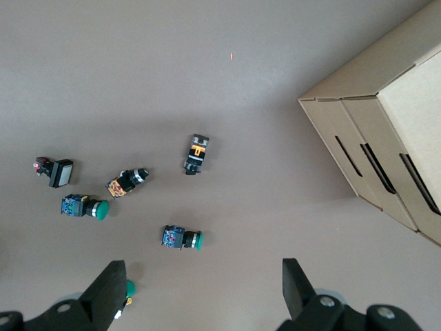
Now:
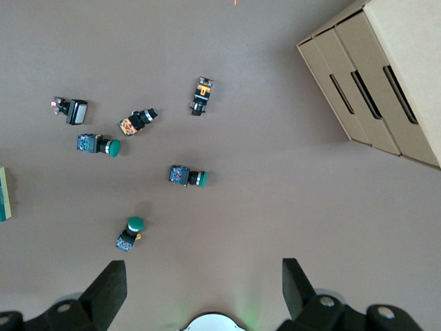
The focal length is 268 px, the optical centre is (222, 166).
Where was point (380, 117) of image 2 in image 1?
[394, 192]
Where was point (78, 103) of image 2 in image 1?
[62, 165]
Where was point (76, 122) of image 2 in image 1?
[60, 184]
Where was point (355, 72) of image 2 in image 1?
[366, 144]
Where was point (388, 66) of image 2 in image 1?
[407, 155]
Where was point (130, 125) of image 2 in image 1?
[119, 187]
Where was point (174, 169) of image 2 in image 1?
[167, 232]
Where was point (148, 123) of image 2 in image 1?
[138, 184]
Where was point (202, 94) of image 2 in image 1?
[197, 155]
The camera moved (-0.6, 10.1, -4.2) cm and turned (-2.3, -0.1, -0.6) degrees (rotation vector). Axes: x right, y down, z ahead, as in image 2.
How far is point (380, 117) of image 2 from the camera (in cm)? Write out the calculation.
Same point in image 1: (394, 192)
Lens distortion: small
Corrected for the turn = (394, 192) rotated by (2.3, 0.1, 0.6) degrees = (394, 183)
Parallax in y = 183 - 117 = 66 px
Pixels from centre = 183 - 166 = 17 px
Depth = (focal length * move down - pixels from centre * move ahead) / parallax = (268 * 10.1 - 17 * (-4.2)) / 66 = (2706.8 - (-71.4)) / 66 = 2778.2 / 66 = 42.1 cm
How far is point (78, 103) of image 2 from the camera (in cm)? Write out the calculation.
Same point in image 1: (62, 165)
Lens distortion: small
Corrected for the turn = (62, 165) rotated by (2.3, 0.1, 0.6) degrees = (63, 153)
Parallax in y = 153 - 103 = 50 px
Pixels from centre = 153 - 166 = -13 px
Depth = (focal length * move down - pixels from centre * move ahead) / parallax = (268 * 10.1 - (-13) * (-4.2)) / 50 = (2706.8 - 54.6) / 50 = 2652.2 / 50 = 53.0 cm
